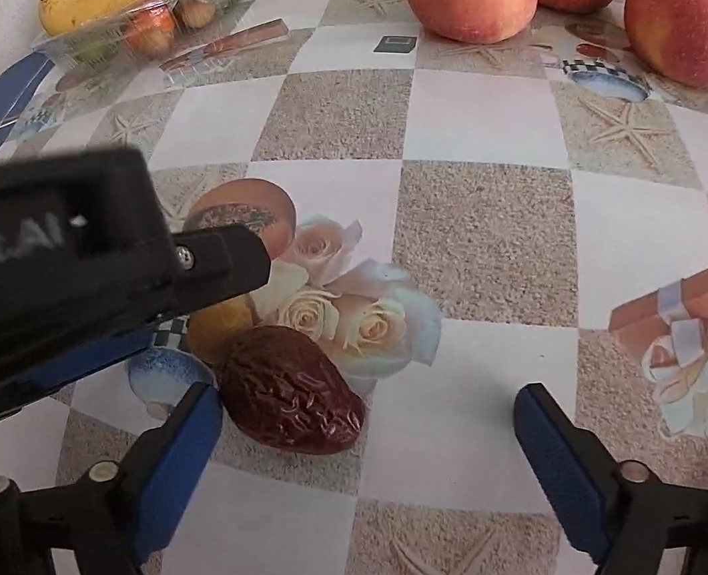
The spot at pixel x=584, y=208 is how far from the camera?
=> 0.130m.
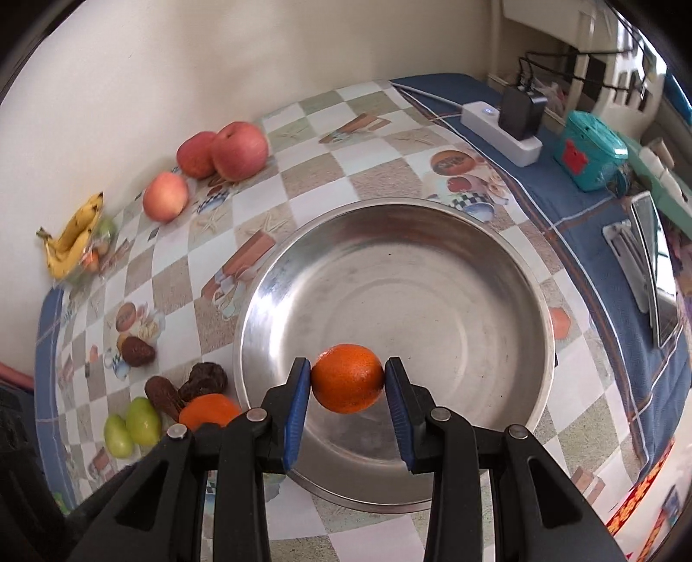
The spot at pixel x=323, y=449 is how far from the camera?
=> 0.166m.
